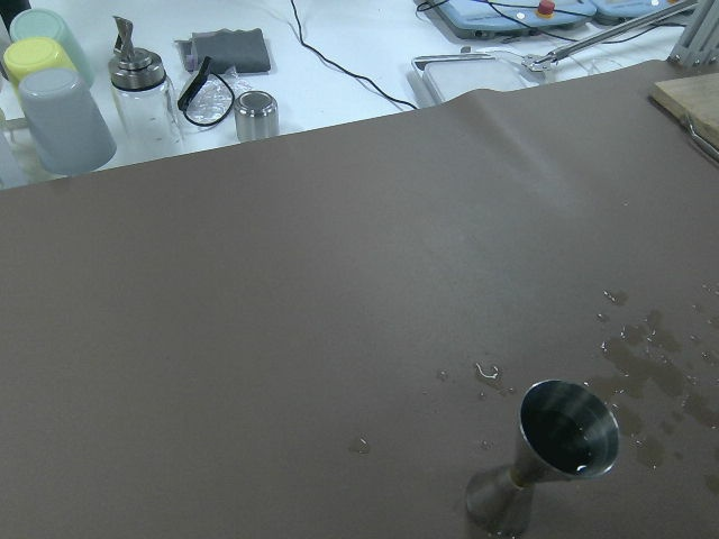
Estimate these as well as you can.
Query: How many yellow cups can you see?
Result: I can see one yellow cup.
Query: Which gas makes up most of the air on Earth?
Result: Nitrogen makes up most of Earth's air, at about 78 percent.
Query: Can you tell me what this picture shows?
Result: A metal double-ended measuring cup stands on a brown surface splashed with drops of liquid, with plastic cups, a glass bottle with a metal top, cables and other items on a white surface behind it.
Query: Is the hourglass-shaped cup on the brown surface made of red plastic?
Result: No, the hourglass-shaped cup is silvery metal, not red plastic.
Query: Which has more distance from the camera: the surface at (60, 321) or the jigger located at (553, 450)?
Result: surface at (60, 321)
